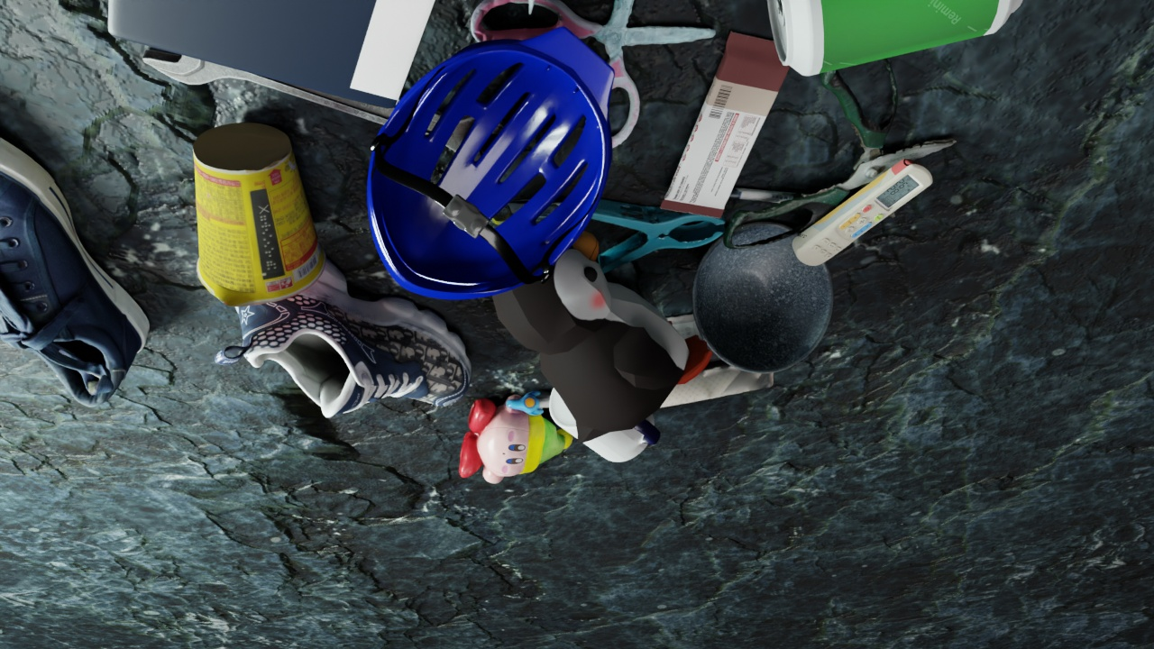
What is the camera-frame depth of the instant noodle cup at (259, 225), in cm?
63.9
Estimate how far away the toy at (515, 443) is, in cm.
96.4
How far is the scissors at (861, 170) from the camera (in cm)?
66.3
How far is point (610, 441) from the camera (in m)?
0.86
